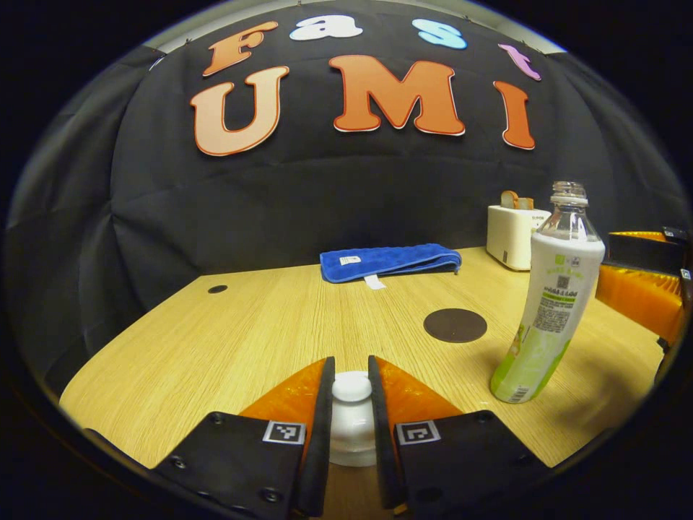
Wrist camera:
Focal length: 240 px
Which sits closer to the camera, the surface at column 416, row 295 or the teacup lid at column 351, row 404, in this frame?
The teacup lid at column 351, row 404.
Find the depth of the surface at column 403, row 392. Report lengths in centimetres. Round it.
~10 cm.
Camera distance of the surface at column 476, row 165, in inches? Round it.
~21 in.
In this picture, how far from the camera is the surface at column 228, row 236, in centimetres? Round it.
~67 cm.
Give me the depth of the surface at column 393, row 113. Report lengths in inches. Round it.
~20 in.
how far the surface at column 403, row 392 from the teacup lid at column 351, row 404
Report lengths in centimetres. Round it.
~3 cm.
